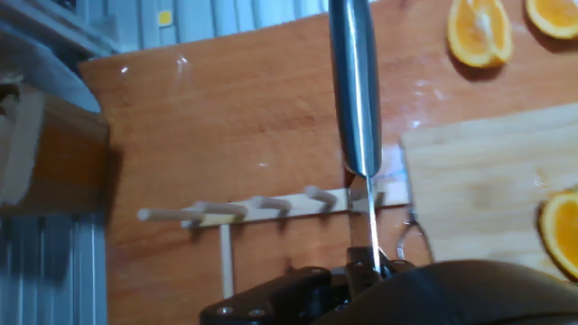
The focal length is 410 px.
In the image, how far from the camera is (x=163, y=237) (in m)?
0.37

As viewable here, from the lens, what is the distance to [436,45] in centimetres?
36.8

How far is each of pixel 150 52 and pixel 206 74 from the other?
0.06 metres

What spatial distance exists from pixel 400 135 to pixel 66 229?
1.039 feet

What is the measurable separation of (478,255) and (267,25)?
10.83 inches

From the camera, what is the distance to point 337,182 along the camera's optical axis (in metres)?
0.36

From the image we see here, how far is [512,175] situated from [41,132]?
1.216 feet

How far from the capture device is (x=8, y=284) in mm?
378

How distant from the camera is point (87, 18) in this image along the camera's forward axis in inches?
16.73

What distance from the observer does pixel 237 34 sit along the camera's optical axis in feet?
1.30

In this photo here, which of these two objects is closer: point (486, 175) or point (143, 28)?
point (486, 175)

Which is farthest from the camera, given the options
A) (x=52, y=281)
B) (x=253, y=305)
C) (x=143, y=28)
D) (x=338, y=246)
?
(x=143, y=28)

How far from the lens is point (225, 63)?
1.283ft

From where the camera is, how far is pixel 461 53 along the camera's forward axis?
35.8 cm

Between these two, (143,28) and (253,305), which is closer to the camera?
(253,305)

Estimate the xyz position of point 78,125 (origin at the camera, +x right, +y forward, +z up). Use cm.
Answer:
(-19.2, 36.3, 3.4)

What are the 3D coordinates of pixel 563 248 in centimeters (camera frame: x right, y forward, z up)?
(20.2, 30.8, -6.3)
